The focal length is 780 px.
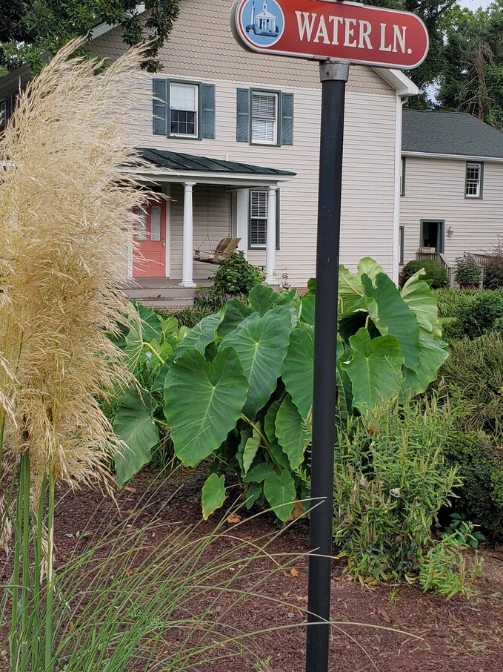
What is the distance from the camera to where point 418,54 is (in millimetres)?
2058

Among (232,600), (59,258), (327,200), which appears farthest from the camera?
(232,600)

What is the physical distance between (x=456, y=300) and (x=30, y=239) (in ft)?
24.7

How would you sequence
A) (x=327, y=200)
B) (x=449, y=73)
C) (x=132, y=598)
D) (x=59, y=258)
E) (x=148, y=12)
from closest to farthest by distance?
(x=59, y=258), (x=327, y=200), (x=132, y=598), (x=148, y=12), (x=449, y=73)

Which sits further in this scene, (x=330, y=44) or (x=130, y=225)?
(x=330, y=44)

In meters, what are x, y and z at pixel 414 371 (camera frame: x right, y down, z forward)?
(0.93, 0.20, 4.46)

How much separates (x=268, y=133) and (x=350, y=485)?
16674 millimetres

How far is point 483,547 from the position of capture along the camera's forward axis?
4164 mm

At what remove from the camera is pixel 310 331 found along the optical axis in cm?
374

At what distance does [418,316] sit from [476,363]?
2.97 feet

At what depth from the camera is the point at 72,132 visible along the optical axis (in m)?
1.40

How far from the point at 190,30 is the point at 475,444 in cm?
1549

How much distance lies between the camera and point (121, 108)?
4.99 ft

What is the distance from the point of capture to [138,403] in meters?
4.36

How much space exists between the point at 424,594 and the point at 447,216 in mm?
23877

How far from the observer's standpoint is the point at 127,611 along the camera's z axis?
76.8 inches

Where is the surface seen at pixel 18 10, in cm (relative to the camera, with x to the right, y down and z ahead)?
(-454, -633, 1458)

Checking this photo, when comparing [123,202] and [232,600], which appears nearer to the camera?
[123,202]

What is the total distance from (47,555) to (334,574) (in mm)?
1846

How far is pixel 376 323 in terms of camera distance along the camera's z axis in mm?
4256

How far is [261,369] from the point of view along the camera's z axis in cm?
391

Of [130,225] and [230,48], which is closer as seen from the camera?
[130,225]

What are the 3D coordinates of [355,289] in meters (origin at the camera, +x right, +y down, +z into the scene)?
(0.63, -0.28, 4.68)
